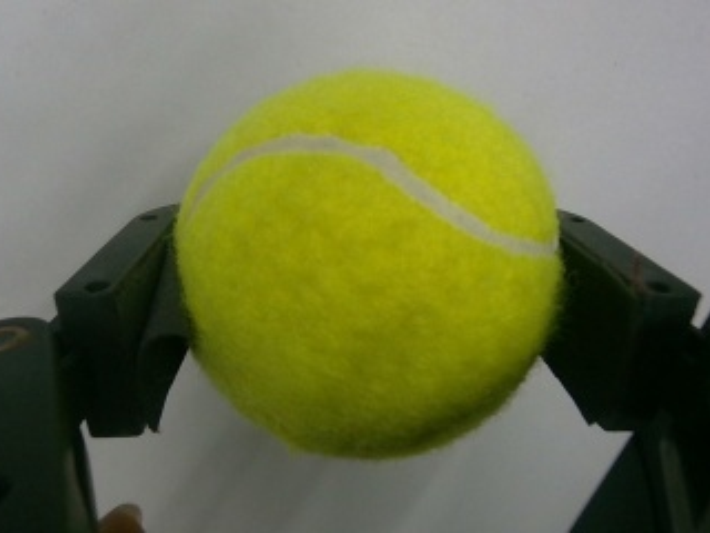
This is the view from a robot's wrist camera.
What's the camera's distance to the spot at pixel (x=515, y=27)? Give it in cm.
The spot at pixel (x=515, y=27) sits about 15 centimeters away.
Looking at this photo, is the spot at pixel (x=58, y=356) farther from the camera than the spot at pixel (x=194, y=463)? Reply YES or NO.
NO
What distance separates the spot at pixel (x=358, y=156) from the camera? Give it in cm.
6 centimeters from the camera.
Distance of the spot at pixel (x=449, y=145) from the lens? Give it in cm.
Roughly 7 centimeters.
